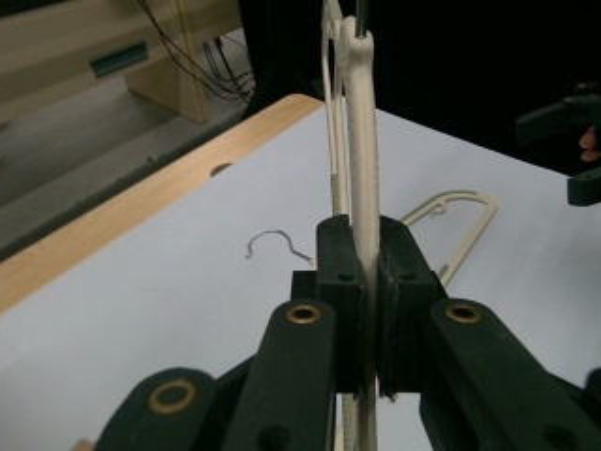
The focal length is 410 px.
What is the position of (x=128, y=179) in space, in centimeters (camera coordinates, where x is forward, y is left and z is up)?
(156.9, 65.4, 17.6)

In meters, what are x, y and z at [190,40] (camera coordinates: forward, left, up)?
(1.605, 0.431, 0.729)

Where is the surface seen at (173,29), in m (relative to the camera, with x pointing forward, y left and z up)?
(1.536, 0.476, 0.739)

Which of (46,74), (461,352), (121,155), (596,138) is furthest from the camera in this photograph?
(121,155)

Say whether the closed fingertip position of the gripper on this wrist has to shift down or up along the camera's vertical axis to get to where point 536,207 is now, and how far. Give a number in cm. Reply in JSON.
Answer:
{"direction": "up", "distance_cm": 2.8}

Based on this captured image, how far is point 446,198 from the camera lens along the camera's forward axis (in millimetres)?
501

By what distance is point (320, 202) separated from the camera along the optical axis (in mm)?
508

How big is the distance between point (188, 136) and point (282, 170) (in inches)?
52.23

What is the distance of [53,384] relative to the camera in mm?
354

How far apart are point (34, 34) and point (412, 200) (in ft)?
4.270

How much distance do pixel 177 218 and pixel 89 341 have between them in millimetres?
168

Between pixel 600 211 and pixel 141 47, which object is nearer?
pixel 600 211

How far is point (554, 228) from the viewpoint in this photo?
17.99 inches

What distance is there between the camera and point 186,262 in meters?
0.447

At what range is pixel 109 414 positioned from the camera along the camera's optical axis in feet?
1.094

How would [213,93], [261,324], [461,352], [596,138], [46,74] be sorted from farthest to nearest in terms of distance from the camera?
[213,93] → [46,74] → [261,324] → [596,138] → [461,352]

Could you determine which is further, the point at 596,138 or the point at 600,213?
the point at 600,213

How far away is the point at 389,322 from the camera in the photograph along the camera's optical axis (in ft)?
0.264

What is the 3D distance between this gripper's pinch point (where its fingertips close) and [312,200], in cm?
40.0

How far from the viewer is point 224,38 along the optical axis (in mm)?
1959

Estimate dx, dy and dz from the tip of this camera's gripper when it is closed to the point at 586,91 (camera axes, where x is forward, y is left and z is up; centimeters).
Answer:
(21.1, -22.1, 11.7)

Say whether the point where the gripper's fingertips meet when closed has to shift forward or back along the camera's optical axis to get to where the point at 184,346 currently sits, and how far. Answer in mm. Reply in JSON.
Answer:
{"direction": "forward", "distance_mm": 263}

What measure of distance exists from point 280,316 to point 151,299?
1.240 feet

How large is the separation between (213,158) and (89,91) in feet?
6.102

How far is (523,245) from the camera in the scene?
0.441 metres

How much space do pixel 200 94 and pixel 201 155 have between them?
1.236m

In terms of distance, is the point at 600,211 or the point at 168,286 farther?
the point at 600,211
